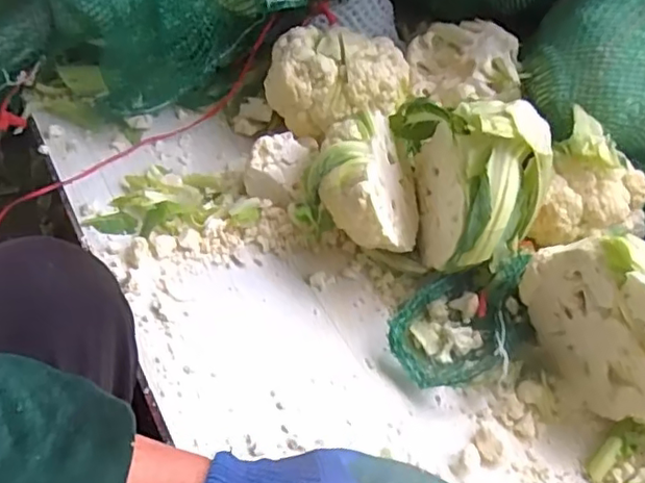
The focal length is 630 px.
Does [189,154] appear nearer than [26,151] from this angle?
Yes

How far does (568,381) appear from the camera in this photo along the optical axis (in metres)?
0.538

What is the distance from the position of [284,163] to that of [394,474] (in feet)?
1.158

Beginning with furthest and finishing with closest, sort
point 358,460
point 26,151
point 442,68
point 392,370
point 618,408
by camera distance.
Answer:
point 26,151 → point 442,68 → point 392,370 → point 618,408 → point 358,460

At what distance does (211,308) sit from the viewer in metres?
0.587

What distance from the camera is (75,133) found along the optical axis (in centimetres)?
73.2

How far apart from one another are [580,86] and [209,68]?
0.417m

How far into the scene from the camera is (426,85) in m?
0.744

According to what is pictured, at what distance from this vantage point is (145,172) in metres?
0.681

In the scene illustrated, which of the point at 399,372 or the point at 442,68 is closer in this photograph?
the point at 399,372

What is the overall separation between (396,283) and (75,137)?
41.0 cm

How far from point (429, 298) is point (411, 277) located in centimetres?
5.5

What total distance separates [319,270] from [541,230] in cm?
21.8

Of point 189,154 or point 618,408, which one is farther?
point 189,154

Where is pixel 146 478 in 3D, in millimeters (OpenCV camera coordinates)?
(-94, 127, 336)

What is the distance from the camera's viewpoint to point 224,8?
73.7 cm

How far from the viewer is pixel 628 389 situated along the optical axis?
492mm

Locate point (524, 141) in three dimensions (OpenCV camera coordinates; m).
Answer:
(0.172, -0.085, 0.536)

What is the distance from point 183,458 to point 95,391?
7.1 centimetres

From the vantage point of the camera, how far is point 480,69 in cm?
71.4

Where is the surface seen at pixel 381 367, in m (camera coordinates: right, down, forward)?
(0.053, 0.112, 0.559)

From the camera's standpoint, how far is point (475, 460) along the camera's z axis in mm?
497

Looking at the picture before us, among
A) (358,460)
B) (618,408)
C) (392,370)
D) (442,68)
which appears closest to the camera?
(358,460)
